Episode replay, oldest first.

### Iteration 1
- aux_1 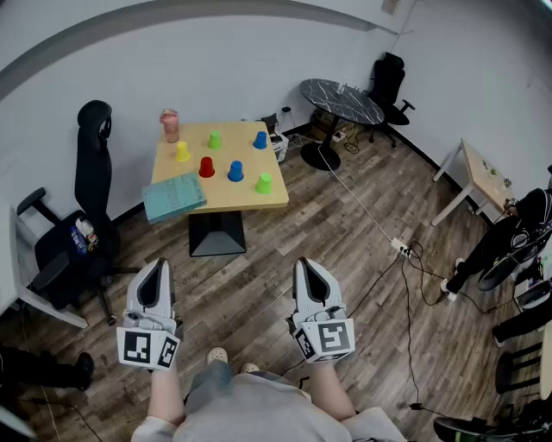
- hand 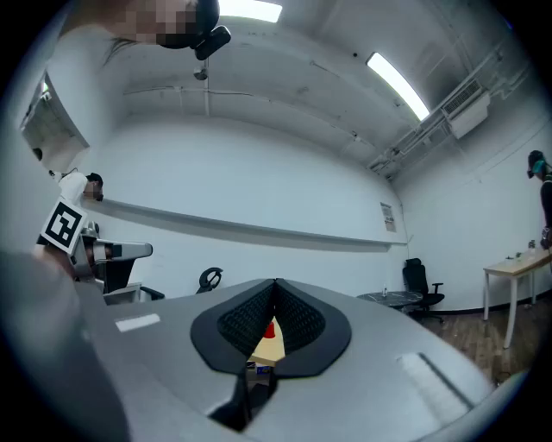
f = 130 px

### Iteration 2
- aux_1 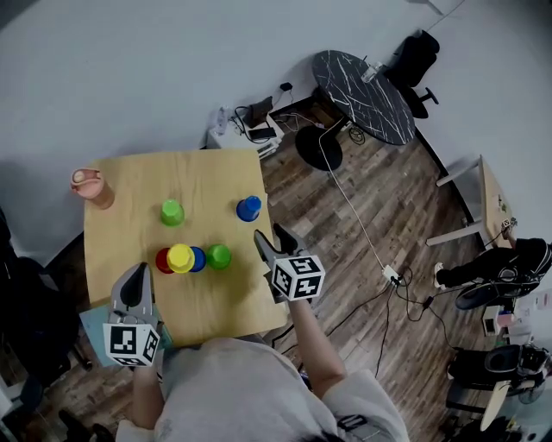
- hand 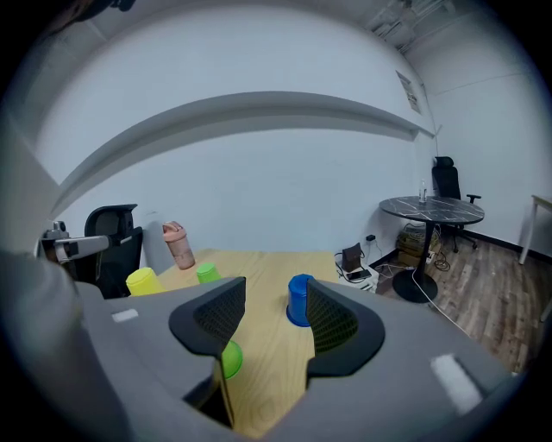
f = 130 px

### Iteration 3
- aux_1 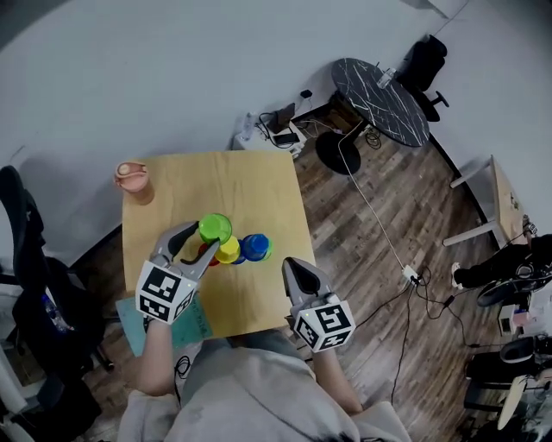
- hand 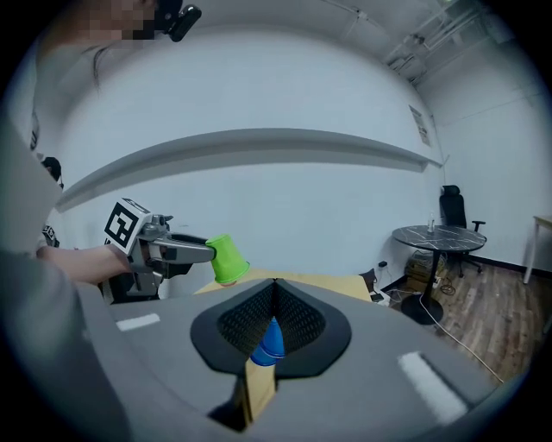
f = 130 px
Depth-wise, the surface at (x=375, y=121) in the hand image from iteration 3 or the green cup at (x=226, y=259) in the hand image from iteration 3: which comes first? green cup at (x=226, y=259) in the hand image from iteration 3
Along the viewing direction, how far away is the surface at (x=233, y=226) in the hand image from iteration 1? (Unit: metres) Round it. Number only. 1.3
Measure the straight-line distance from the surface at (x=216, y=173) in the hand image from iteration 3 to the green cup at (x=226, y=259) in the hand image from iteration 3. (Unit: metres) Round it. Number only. 0.7
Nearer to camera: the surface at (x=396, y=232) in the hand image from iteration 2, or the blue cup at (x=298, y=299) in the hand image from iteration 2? blue cup at (x=298, y=299) in the hand image from iteration 2
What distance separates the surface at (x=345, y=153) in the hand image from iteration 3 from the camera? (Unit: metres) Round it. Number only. 0.9
